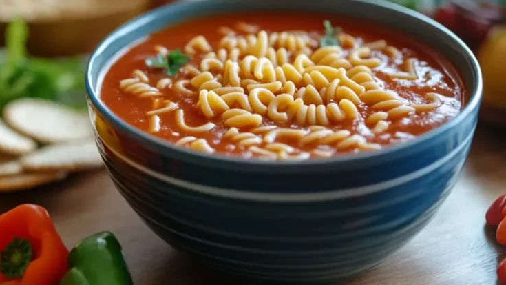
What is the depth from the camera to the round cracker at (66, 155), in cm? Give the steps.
Edges: (20, 163), (99, 152)
True span across the view ~ 3.7 cm
Apparent span = sqrt((99 - 20)**2 + (163 - 152)**2) = 80 px
Focal length ~ 1390 px
Distance = focal length * true span / apparent span = 1390 * 3.7 / 80 = 64.3 cm
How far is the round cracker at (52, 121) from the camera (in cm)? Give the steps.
Edges: (2, 112), (91, 132)
True span across the view ~ 4.4 cm
Apparent span = sqrt((91 - 2)**2 + (132 - 112)**2) = 91 px
Distance = focal length * true span / apparent span = 1390 * 4.4 / 91 = 67.2 cm
